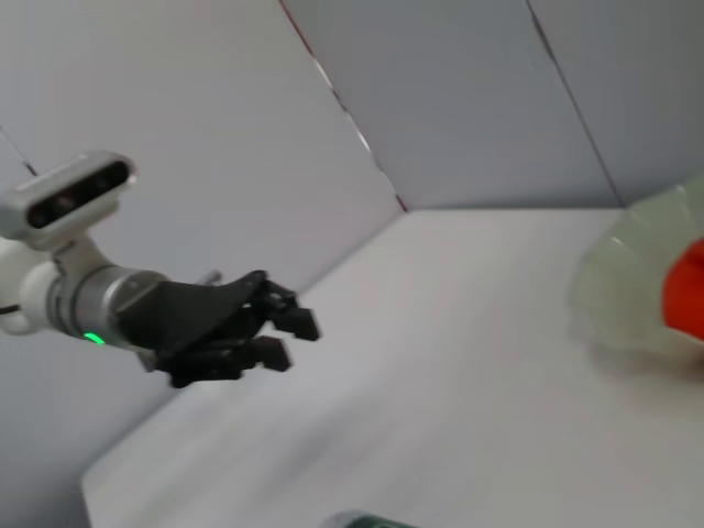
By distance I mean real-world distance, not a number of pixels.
Straight-line distance, the spot at pixel [458, 301] to the spot at pixel [184, 134]?

Around 42.6 centimeters.

Judge whether the spot at pixel [308, 430] lies more than 120 centimeters away from the camera. Write 1 for yes and 0 for no.

0

what depth is the spot at pixel [573, 461] at

I'd say 42.9 centimeters.

Relative to the camera, is the spot at pixel [184, 134] nearer than the spot at pixel [584, 122]? Write 1 for yes and 0 for no.

0

Between the spot at pixel [151, 244] and the spot at pixel [458, 301], which is further from where the shot was taken?

It would be the spot at pixel [151, 244].

